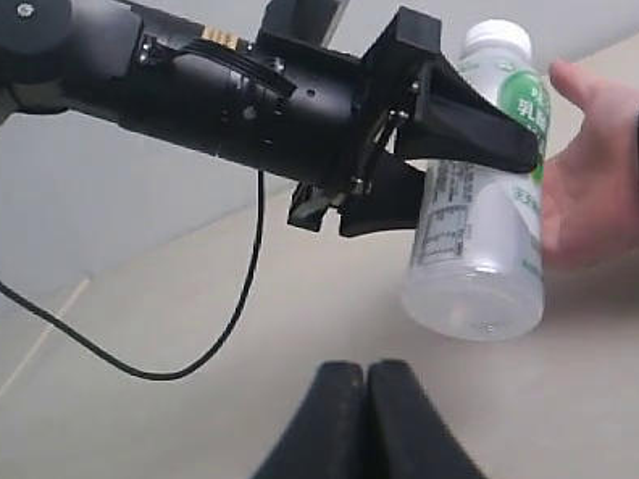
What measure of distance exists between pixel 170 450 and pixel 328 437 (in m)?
0.58

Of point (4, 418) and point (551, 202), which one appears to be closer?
point (551, 202)

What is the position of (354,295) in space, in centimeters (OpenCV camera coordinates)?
(2.8, 4.5, 63.4)

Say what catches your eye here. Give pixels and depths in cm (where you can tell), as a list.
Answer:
- bottle [480, 233]: 34.5 cm
- white cap [496, 37]

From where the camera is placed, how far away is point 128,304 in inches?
37.51

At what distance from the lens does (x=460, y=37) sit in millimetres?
708

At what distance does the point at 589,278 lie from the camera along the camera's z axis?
0.47 m

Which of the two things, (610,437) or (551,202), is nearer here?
(610,437)

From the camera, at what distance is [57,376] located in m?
0.92

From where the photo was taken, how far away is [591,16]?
660 millimetres

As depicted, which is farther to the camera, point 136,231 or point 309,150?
point 136,231

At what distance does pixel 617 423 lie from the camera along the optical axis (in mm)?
383

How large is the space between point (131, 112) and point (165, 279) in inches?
23.51

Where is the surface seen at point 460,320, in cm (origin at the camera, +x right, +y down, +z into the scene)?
(6.5, 3.7, 36.4)

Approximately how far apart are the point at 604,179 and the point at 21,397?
2.476 ft

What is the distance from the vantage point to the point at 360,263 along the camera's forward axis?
2.179ft

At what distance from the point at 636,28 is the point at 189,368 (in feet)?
1.58

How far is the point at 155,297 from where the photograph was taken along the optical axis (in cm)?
90.9
